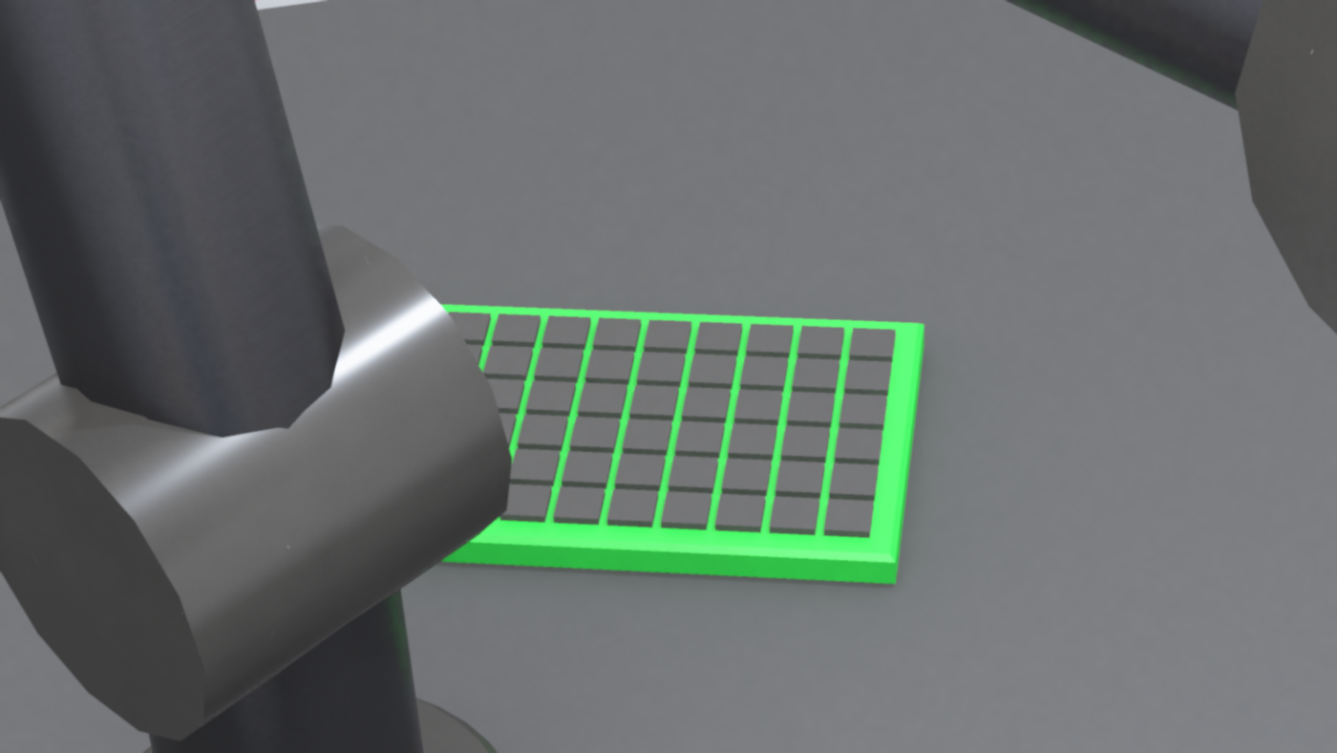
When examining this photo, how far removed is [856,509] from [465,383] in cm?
27.2

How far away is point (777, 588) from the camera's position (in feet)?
4.10

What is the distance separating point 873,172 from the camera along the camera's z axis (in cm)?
143.2

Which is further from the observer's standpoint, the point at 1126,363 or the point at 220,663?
the point at 1126,363

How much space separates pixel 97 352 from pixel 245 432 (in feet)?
0.15

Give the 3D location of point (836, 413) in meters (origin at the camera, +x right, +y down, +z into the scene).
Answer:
(0.060, 0.013, 1.299)

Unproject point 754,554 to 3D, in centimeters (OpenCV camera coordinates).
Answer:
(3.0, 6.2, 124.7)

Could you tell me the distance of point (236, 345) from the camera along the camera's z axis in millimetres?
967

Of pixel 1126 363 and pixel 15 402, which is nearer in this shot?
pixel 15 402

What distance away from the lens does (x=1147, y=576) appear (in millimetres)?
1245

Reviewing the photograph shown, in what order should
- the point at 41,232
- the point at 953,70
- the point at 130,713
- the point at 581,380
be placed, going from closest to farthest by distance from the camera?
the point at 41,232 < the point at 130,713 < the point at 581,380 < the point at 953,70

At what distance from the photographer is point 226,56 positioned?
0.94m

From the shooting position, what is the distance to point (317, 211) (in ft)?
4.70

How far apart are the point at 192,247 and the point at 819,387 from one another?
40.2 cm

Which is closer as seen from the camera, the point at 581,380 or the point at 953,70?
the point at 581,380

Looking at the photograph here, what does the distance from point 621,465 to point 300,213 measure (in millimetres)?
323

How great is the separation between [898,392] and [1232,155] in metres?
0.21

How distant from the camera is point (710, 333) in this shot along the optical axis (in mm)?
1333

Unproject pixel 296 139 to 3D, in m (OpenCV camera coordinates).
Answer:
(-0.152, -0.097, 1.471)

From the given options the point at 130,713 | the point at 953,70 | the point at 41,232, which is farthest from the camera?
the point at 953,70

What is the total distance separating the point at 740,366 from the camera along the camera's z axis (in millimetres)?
1322

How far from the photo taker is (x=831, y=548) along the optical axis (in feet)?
4.08

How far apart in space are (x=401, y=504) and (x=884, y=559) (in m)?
0.28
